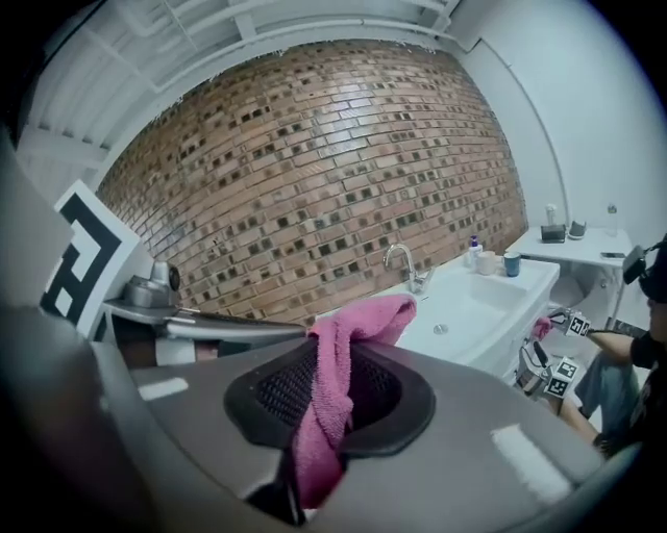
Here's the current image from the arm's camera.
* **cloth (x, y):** <337, 386>
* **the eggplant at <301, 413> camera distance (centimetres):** eggplant not visible
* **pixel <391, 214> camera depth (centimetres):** 69.9
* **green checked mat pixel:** not found
